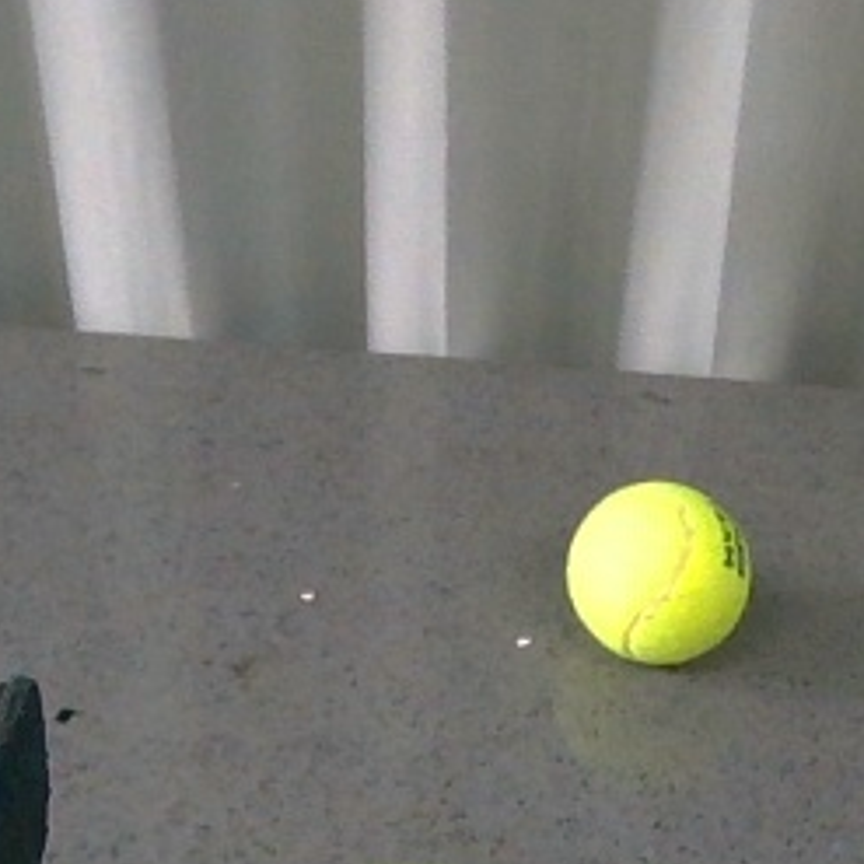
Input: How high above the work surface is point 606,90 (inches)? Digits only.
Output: 6
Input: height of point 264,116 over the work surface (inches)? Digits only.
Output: 5
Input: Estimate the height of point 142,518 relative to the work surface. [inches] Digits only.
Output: 0
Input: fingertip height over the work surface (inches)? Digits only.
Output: 10
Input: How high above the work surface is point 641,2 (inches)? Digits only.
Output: 7
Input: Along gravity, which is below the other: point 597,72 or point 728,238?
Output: point 728,238
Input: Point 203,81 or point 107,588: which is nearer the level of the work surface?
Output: point 107,588
